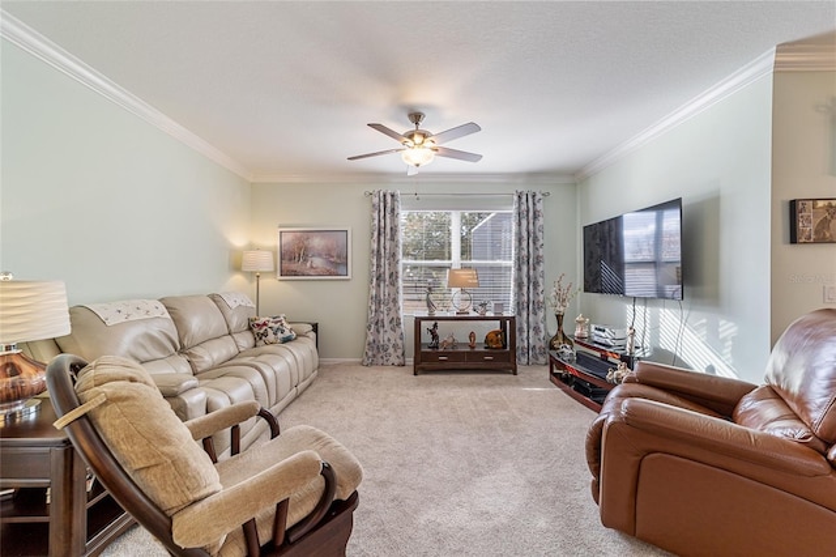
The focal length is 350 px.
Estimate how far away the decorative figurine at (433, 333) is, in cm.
454.9
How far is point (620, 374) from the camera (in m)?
2.986
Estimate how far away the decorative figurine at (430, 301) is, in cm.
456.6
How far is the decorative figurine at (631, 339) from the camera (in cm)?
305.3
